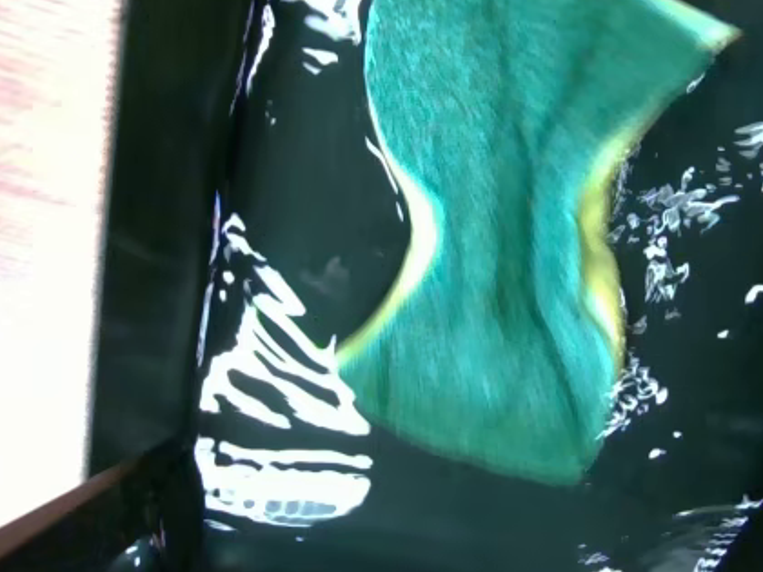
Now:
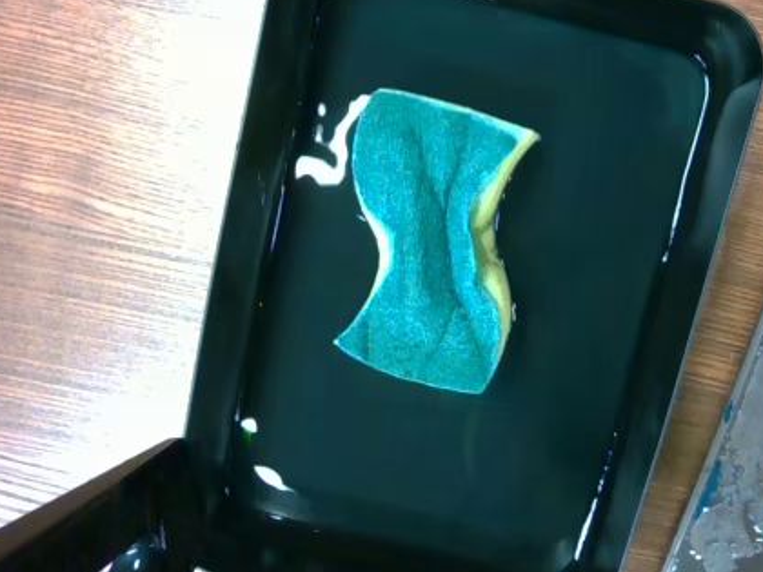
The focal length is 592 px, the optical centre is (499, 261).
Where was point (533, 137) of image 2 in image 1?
[729, 38]
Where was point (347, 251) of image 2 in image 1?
[352, 211]
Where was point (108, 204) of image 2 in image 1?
out of view
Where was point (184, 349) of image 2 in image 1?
[91, 345]
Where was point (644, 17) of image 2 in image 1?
out of view
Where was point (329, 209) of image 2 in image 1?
[320, 138]
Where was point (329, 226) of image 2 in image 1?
[320, 166]
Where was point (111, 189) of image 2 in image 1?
out of view
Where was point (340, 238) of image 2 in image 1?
[339, 189]
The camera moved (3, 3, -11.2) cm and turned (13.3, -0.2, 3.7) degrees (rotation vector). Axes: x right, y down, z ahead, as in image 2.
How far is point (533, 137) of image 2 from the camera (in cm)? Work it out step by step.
Same point in image 1: (729, 38)
Lens distortion: small
With the camera's turn undone = (729, 38) rotated by (-13.3, 0.2, -3.7) degrees = (708, 171)
Disparity in x = 708 − 533 = 175 px
Pixels from centre = 708 − 499 = 209 px
Depth = (focal length × move right − pixels from centre × move ahead) ÷ disparity = (592 × 3 − 209 × (-11.2)) ÷ 175 = (1776 − (-2340.8)) ÷ 175 = 4116.8 ÷ 175 = 23.5 cm
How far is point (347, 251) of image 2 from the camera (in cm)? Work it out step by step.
Same point in image 1: (352, 211)
Lens distortion: small
With the camera's turn undone = (352, 211) rotated by (-13.3, 0.2, -3.7) degrees = (354, 359)
Disparity in y = 359 − 251 = 108 px
Pixels from centre = 359 − 261 = 98 px
Depth = (focal length × move down − pixels from centre × move ahead) ÷ disparity = (592 × 3 − 98 × (-11.2)) ÷ 108 = (1776 − (-1097.6)) ÷ 108 = 2873.6 ÷ 108 = 26.6 cm
